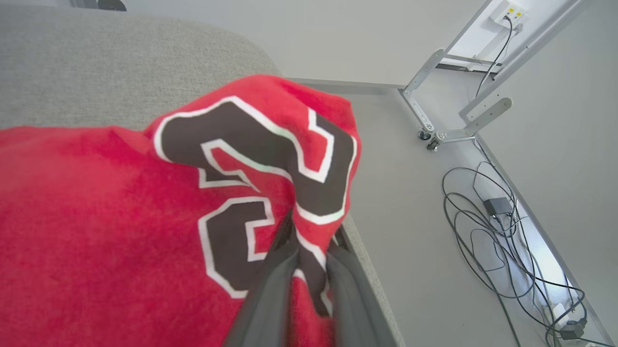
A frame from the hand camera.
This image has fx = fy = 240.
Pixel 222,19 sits 534 mm from the camera.
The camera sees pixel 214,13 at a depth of 518 mm.
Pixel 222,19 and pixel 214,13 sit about 21 mm from each other.
